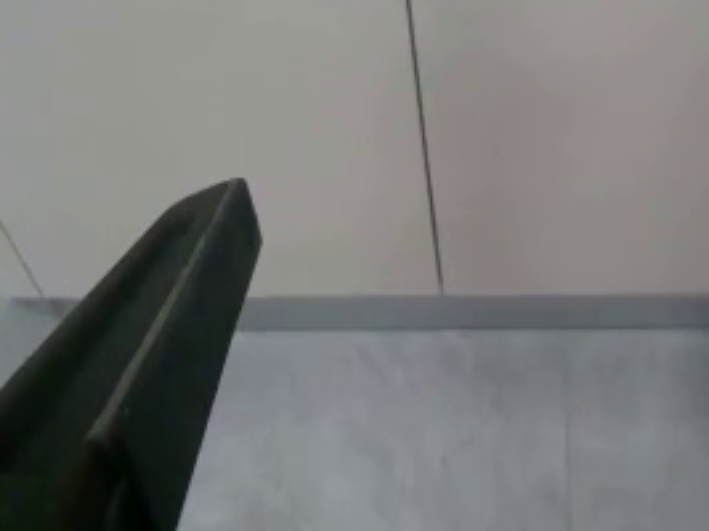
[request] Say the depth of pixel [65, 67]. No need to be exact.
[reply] Around 738mm
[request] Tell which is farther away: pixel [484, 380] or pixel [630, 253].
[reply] Pixel [484, 380]
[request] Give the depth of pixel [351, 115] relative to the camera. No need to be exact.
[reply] Around 735mm
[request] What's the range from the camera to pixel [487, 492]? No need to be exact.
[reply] Around 864mm
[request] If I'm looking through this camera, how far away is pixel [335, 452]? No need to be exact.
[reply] Around 929mm
